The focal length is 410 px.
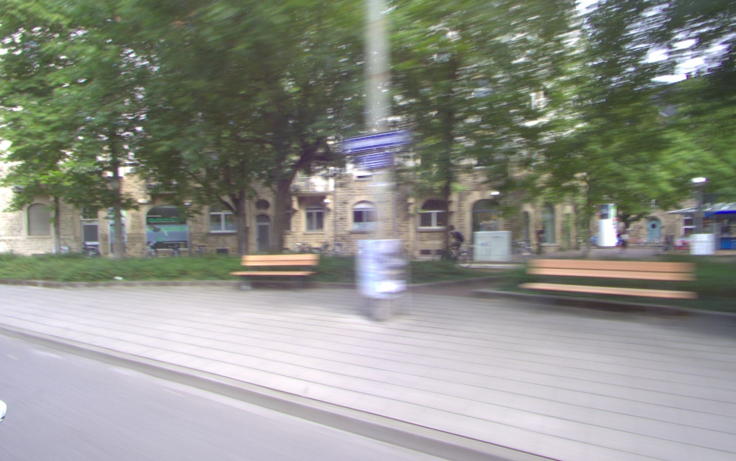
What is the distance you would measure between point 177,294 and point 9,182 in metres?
19.8

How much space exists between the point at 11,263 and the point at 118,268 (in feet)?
18.8

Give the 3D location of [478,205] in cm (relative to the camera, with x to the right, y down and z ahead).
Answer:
(856, -183, 3157)

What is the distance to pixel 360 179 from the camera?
29089mm

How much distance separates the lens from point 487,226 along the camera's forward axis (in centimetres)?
3218

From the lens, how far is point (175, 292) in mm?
10014

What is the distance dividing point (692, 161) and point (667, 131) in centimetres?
1642

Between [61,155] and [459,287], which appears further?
[61,155]

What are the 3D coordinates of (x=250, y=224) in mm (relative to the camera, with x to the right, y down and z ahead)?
(-8508, -442, 29421)

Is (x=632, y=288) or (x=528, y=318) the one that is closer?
(x=528, y=318)

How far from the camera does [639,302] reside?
654 cm

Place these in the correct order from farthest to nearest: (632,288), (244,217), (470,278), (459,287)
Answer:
1. (244,217)
2. (470,278)
3. (459,287)
4. (632,288)

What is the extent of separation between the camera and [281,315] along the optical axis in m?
7.02

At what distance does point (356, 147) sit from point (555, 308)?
14.0 feet

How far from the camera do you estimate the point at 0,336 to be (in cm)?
662

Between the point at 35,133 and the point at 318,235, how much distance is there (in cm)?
1880

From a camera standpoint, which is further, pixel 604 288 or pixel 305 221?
pixel 305 221

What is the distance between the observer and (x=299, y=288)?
989 centimetres

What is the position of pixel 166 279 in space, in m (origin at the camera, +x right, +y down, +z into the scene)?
(-5.64, 1.31, 11.32)

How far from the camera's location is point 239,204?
25.9 meters

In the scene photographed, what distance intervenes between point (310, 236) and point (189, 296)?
2007cm

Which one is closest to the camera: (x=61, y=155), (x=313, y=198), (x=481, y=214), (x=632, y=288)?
(x=632, y=288)

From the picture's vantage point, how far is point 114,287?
1103 cm
